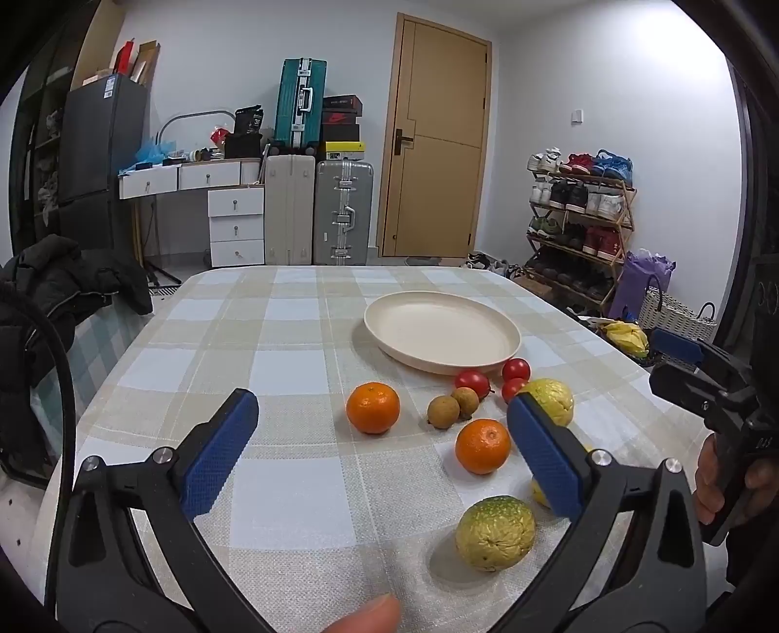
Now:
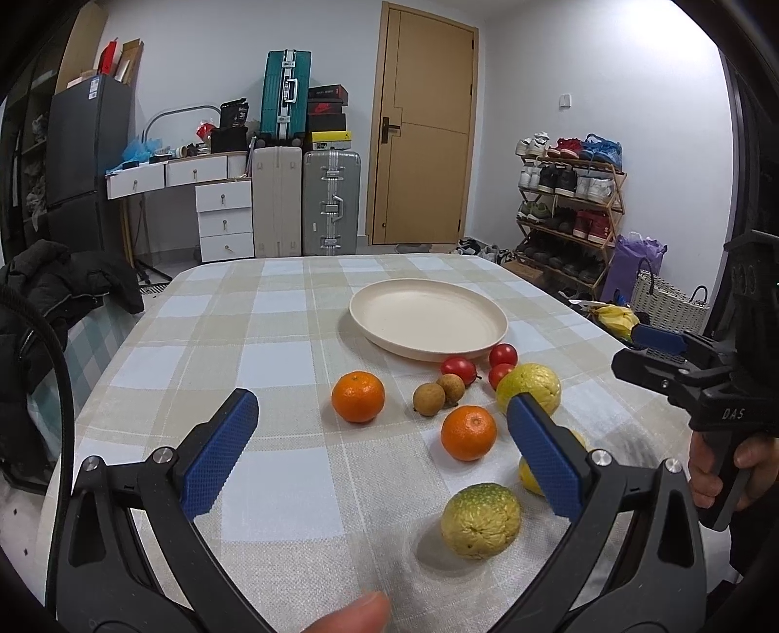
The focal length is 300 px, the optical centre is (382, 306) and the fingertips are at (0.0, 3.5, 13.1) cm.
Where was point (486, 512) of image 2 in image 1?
[503, 524]
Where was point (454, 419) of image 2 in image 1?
[469, 432]
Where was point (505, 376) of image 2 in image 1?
[519, 391]
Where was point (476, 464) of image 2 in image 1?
[490, 477]
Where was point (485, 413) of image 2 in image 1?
[500, 426]
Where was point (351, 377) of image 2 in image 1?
[367, 388]
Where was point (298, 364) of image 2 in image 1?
[312, 372]
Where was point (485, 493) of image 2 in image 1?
[502, 506]
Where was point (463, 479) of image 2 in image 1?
[477, 492]
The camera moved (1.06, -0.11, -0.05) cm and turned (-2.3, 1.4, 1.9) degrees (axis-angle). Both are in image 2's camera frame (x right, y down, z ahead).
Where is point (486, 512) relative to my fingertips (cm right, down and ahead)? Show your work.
Same point in image 1: (503, 524)
Lens distortion: too large to triangulate
Depth by eye ≈ 13.7 cm
Right of the camera ≈ 6.1 cm
Down from the camera ≈ 12.0 cm
Offset = (right, down, depth) - fingertips = (6.1, 12.0, 13.7) - (0.0, 3.5, 13.1) = (6.1, 8.5, 0.6) cm
Between the fingers? no
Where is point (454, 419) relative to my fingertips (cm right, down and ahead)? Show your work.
Same point in image 1: (469, 432)
Lens distortion: too large to triangulate
Depth by eye ≈ 23.2 cm
Right of the camera ≈ 6.0 cm
Down from the camera ≈ 9.4 cm
Offset = (right, down, depth) - fingertips = (6.0, 9.4, 23.2) - (0.0, 3.5, 13.1) = (6.0, 5.9, 10.1) cm
Between the fingers? no
